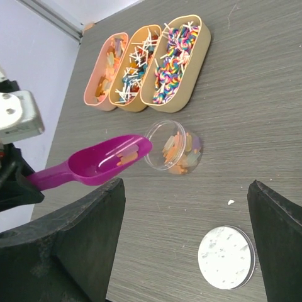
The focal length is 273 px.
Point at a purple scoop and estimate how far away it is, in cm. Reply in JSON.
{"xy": [92, 167], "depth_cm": 39.5}
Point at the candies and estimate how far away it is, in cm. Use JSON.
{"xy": [174, 154], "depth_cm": 45.8}
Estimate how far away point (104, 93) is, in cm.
67.1
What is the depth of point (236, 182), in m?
0.41
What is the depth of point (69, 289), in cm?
8.2
